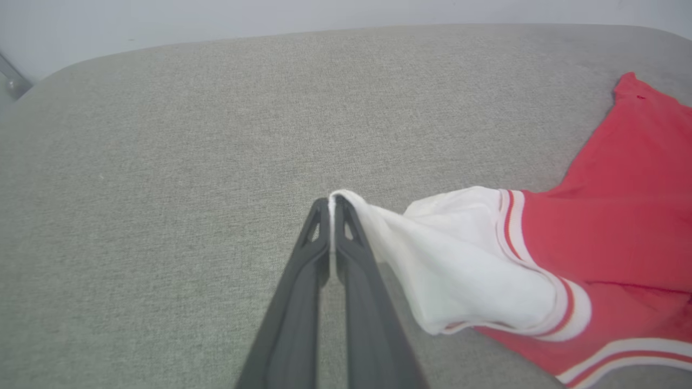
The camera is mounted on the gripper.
Q: Quick check: how far is point <117, 104> from point <445, 39>?
(a) 69.1cm
(b) 39.4cm
(c) 12.8cm
(d) 22.5cm
A: b
Q: Of the two, point <131, 185> and point <163, 269>, which is closest to the camera?
(a) point <131, 185>
(b) point <163, 269>
A: b
Q: Relative to the camera, is point <206, 265> farther off than point <445, 39>?
(a) No
(b) Yes
A: a
Q: Depth estimate for point <117, 104>, please.
(a) 13.1cm
(b) 26.5cm
(c) 6.5cm
A: b
